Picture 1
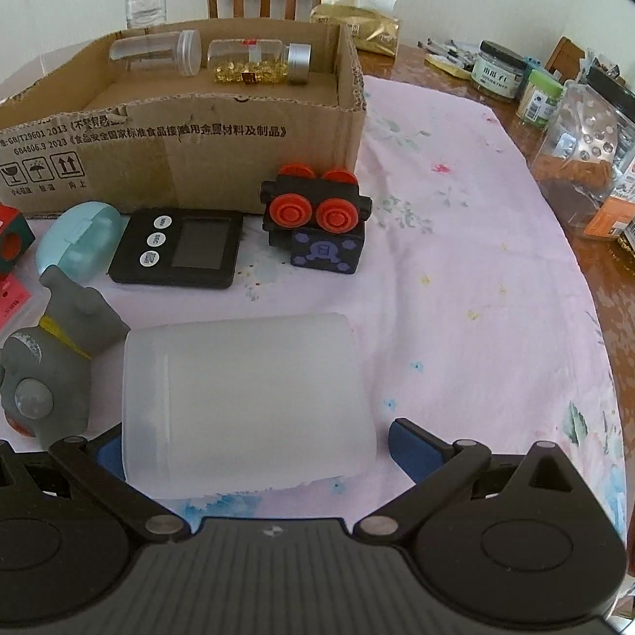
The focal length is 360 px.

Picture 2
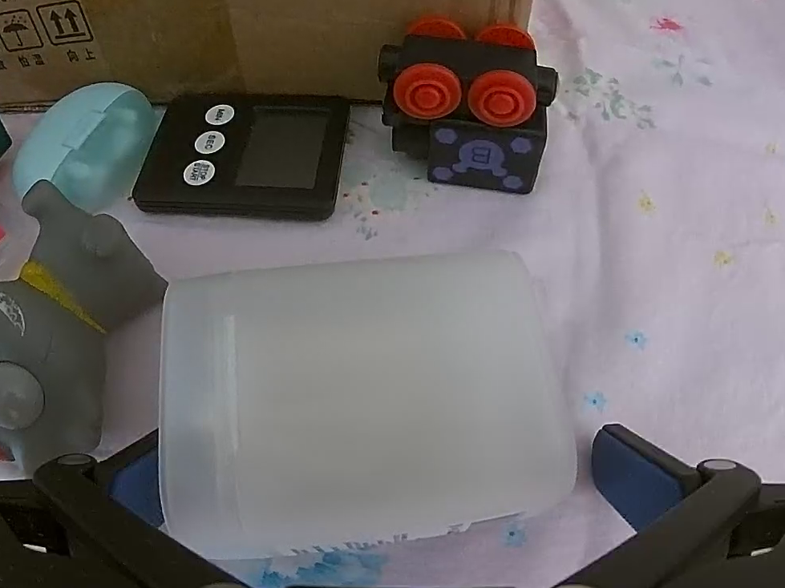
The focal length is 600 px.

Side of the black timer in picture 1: left.
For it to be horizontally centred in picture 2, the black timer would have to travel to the right.
